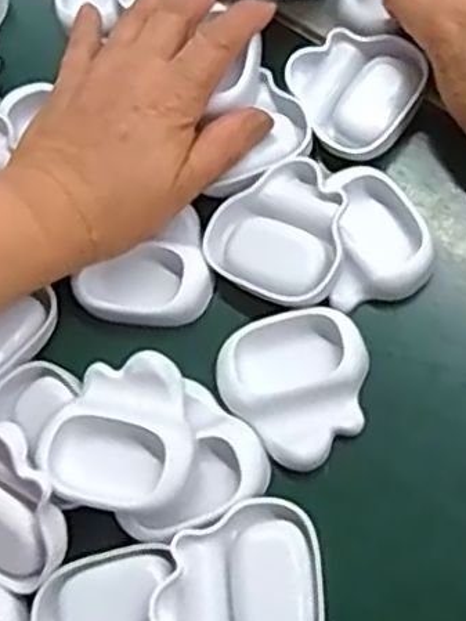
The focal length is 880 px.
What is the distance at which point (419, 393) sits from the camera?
368 mm

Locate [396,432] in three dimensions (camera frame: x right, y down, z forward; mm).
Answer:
(67, 50, 366)

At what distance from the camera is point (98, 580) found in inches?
14.29

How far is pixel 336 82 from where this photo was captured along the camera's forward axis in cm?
41.3

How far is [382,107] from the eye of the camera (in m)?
0.40

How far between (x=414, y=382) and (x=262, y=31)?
7.15 inches

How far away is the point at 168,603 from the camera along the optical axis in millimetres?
352

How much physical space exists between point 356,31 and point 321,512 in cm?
22.2

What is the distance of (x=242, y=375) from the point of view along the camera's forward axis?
377 mm

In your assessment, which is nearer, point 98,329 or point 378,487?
point 378,487

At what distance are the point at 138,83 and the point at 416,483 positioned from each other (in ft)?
0.67

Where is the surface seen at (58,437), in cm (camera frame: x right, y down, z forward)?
(-6.9, 5.0, 37.0)

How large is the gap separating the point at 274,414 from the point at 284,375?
0.055 feet

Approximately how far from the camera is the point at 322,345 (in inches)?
15.05

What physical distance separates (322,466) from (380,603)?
0.184 ft

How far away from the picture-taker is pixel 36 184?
0.37 meters

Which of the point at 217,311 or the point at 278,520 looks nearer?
the point at 278,520

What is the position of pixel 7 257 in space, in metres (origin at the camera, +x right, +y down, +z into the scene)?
(-0.089, -0.022, 0.363)

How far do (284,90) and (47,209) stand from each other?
127 mm

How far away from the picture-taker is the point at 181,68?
1.257 ft
